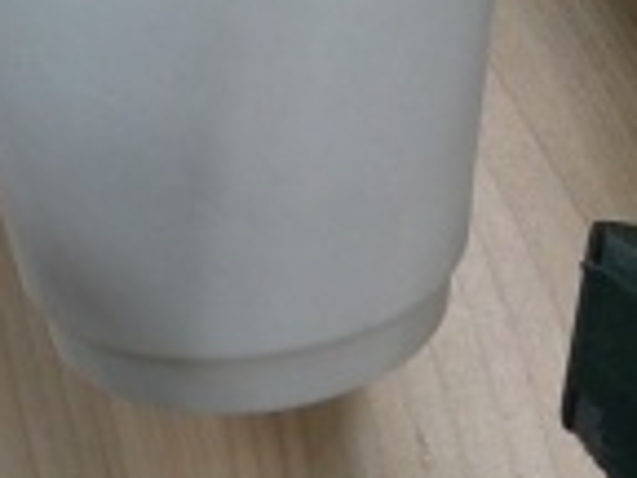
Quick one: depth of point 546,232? Looks like 19.3 cm.
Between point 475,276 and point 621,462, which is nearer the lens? That's point 621,462.
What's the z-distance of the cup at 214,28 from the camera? Its depth is about 10.2 cm.
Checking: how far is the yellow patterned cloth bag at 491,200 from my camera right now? I can't see the yellow patterned cloth bag here.
